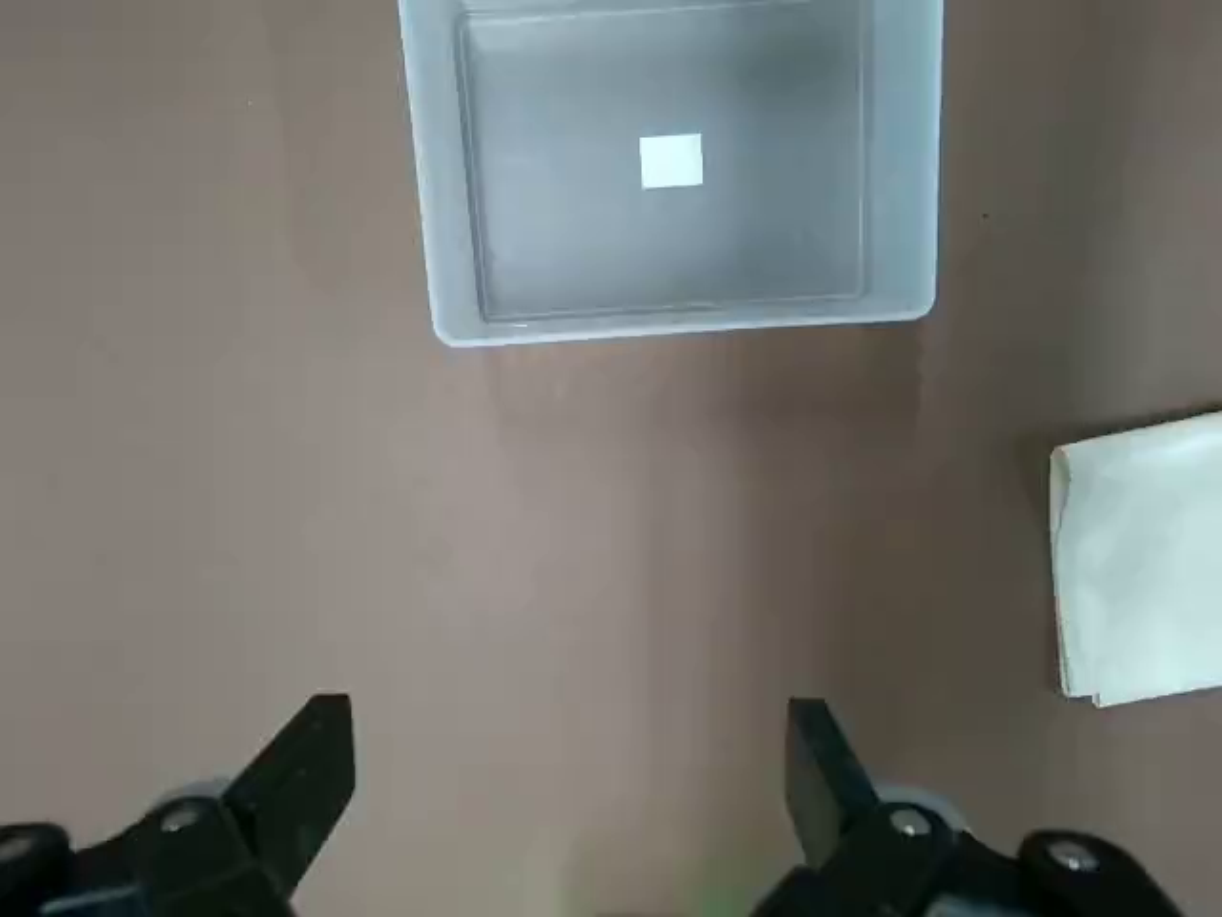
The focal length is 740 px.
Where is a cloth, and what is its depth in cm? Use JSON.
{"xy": [1135, 495], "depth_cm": 57.7}
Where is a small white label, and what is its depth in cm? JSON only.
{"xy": [673, 161], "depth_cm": 54.8}
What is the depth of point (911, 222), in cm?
48.1
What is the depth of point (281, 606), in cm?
62.0
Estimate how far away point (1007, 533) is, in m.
0.60
